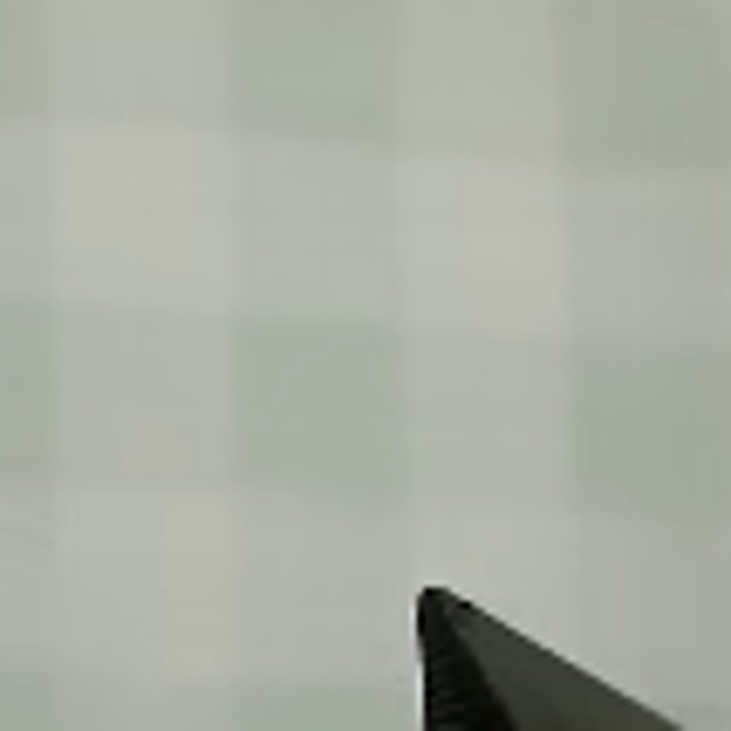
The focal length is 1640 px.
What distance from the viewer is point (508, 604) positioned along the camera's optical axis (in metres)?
0.365

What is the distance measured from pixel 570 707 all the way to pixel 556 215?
279 millimetres

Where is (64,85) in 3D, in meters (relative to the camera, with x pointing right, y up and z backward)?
(-0.063, 0.059, -0.344)

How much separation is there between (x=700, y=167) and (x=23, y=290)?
0.154m

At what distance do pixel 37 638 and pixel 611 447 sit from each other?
0.438ft

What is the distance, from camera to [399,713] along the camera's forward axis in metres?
0.357

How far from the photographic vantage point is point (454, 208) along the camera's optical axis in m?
0.366

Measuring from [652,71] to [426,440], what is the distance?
9.8 centimetres

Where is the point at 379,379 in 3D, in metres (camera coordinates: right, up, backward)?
(0.003, -0.003, -0.360)

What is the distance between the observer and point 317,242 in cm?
35.8

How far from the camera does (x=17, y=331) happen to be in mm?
341

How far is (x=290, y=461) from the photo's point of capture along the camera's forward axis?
0.354 m

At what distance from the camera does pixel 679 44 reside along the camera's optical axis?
0.378m

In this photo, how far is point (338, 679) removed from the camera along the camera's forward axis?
35.4cm

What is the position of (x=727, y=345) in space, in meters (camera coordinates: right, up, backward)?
(0.081, 0.005, -0.380)

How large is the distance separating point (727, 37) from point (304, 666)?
171 mm

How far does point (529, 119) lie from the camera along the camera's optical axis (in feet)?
1.213

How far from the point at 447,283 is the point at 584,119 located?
0.049 metres
